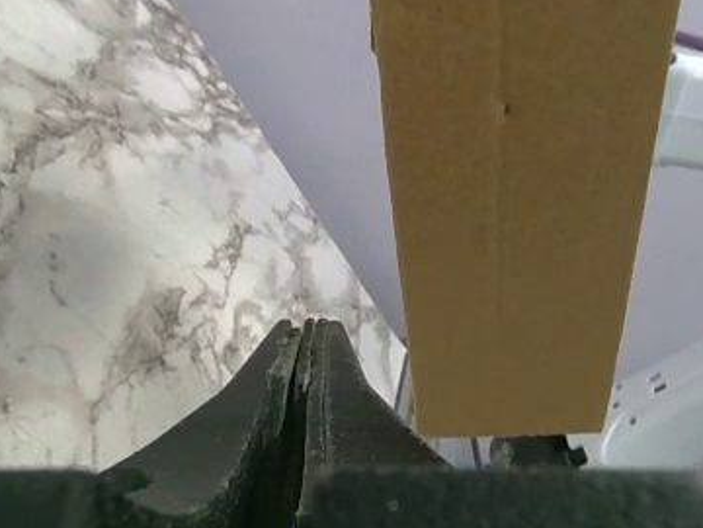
1. How far back from the lens is pixel (88, 145)?
approximately 453 mm
2. Find the distance between pixel (305, 425) and the camera.
approximately 92 mm
3. Less than 300 mm from the camera: is that where pixel (127, 145) is?
no
